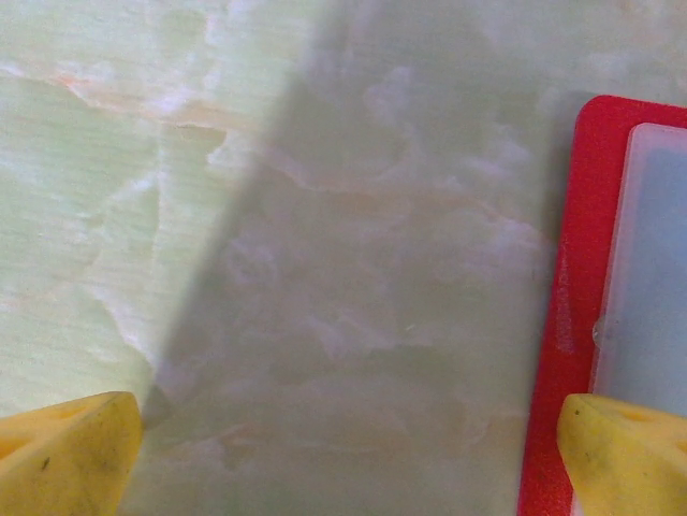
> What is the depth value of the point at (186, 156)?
That's 10.1 centimetres.
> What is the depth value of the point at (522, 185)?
That's 10.1 centimetres.
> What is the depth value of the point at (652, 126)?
That's 9.9 centimetres.
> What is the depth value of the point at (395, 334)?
That's 9.8 centimetres.
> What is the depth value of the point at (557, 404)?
That's 9.6 centimetres.
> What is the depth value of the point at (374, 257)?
That's 10.0 centimetres.
